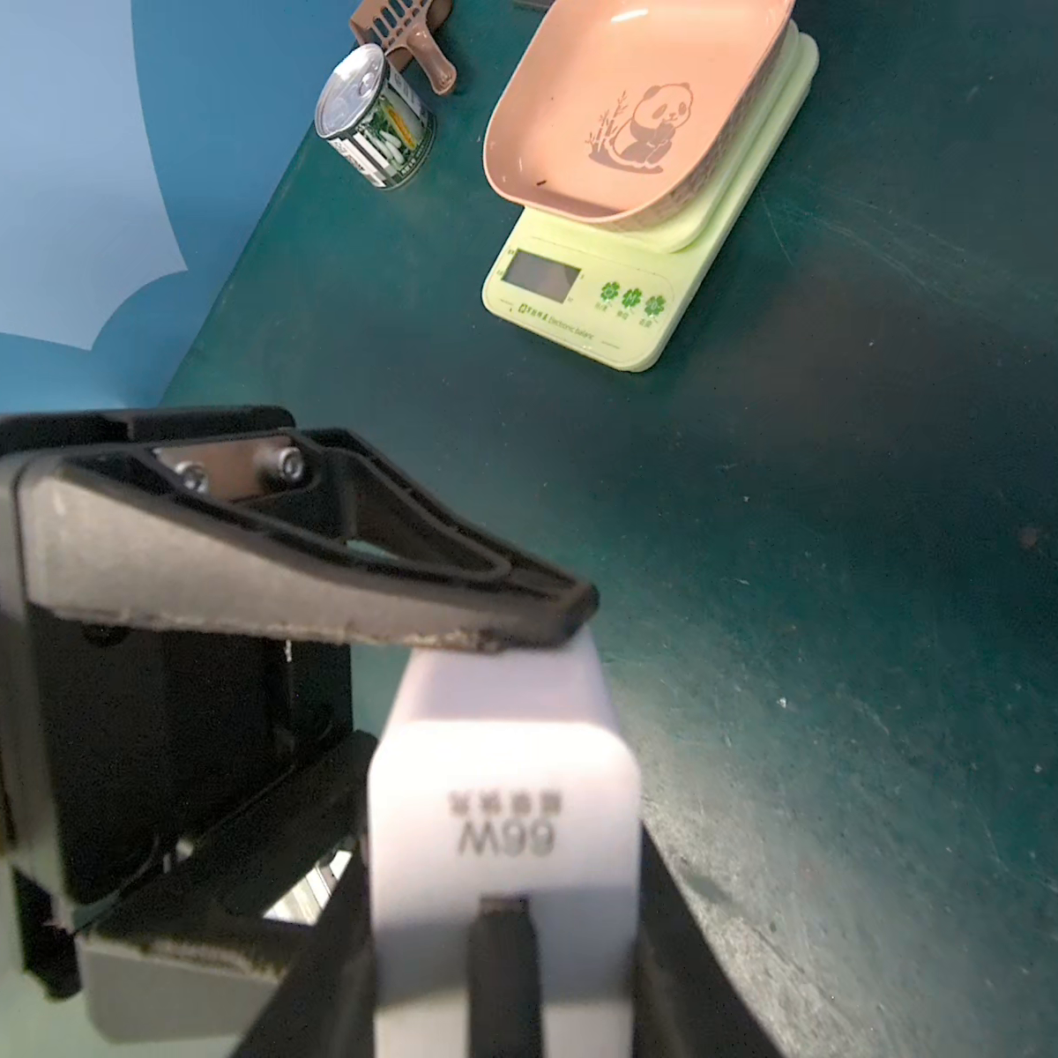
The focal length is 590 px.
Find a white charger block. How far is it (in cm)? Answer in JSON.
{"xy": [503, 784], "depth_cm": 6.5}
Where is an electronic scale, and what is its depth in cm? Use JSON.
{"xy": [592, 288], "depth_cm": 33.9}
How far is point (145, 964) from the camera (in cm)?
9.7
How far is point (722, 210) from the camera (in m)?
0.303
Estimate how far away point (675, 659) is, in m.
0.279
